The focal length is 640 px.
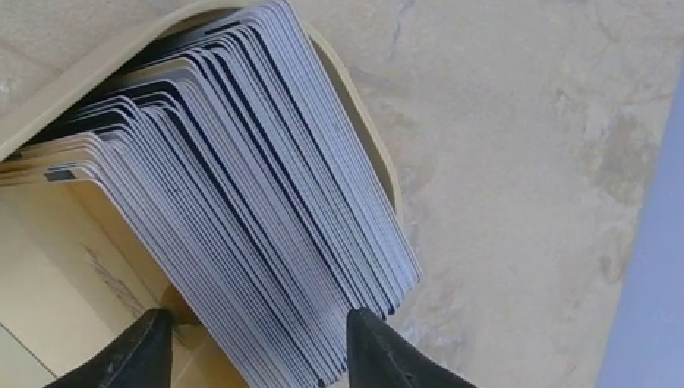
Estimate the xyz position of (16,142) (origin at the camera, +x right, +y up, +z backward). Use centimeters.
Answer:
(-7.1, 1.1, -13.3)

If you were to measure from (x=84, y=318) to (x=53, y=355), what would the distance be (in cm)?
1.3

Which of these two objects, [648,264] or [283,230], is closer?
[283,230]

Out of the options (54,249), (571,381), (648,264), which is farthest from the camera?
(648,264)

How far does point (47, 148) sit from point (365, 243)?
79mm

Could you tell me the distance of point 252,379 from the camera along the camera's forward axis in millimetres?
144

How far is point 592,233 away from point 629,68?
0.272ft

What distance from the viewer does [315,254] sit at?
15.4 centimetres

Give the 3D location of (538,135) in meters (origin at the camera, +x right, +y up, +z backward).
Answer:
(0.086, 0.025, -0.299)

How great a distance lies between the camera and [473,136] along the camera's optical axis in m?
0.27

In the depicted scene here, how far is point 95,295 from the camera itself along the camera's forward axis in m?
0.17

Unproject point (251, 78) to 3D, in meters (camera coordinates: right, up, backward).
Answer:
(-0.020, 0.025, -0.139)

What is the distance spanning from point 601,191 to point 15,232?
0.913 feet

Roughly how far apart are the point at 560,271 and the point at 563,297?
15 mm

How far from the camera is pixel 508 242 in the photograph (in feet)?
0.97

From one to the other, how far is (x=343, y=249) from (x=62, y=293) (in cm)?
8.1

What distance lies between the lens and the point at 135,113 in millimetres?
124

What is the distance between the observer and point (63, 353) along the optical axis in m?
0.17

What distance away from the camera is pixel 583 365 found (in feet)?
1.15

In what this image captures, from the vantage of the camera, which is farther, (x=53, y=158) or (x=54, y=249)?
(x=54, y=249)

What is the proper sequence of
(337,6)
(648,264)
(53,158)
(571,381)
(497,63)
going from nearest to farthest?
(53,158)
(337,6)
(497,63)
(571,381)
(648,264)

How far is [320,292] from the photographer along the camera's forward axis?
155 millimetres
